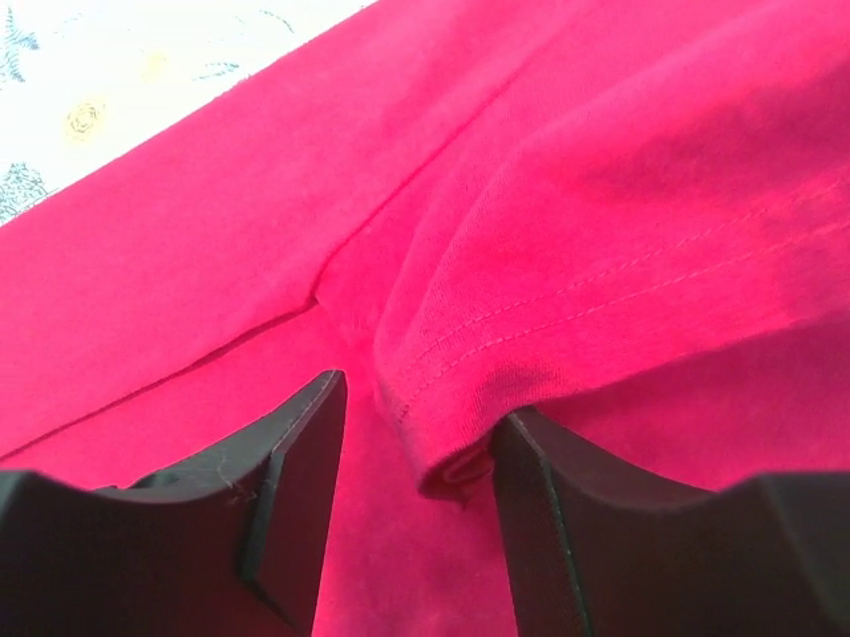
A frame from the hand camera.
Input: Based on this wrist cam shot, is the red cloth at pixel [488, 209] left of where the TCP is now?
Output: No.
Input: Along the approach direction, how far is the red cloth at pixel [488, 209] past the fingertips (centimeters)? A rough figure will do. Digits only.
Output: 3
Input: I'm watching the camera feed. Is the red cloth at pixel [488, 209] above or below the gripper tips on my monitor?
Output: Above.
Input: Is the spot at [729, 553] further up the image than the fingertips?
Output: No.
